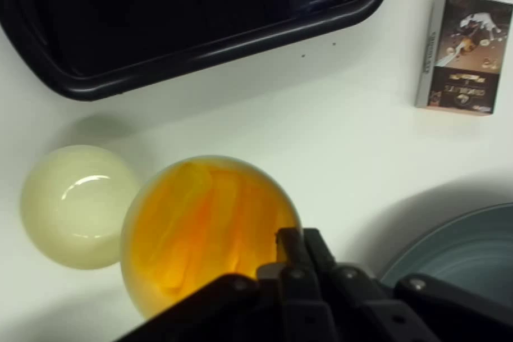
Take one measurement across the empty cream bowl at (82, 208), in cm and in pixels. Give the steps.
True size ~ 8.1 cm
Edge pixels: (59, 263), (93, 146)
Apparent size = sqrt((93 - 59)**2 + (263 - 146)**2) = 122 px
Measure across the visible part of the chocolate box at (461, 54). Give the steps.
True size ~ 5.3 cm
Edge pixels: (426, 48), (502, 61)
Apparent size = sqrt((502 - 426)**2 + (61 - 48)**2) = 77 px
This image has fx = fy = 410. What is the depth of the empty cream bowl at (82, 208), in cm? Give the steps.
Depth = focal length * true size / apparent size = 410 * 8.1 / 122 = 27.2 cm
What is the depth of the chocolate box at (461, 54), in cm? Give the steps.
Depth = focal length * true size / apparent size = 410 * 5.3 / 77 = 28.2 cm
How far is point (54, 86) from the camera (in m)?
0.26
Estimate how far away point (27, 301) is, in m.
0.31
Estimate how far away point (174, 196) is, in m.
0.17
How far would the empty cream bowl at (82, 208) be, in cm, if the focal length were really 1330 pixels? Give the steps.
Depth = focal length * true size / apparent size = 1330 * 8.1 / 122 = 88.3 cm
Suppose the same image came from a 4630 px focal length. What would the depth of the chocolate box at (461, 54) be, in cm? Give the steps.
Depth = focal length * true size / apparent size = 4630 * 5.3 / 77 = 318.7 cm
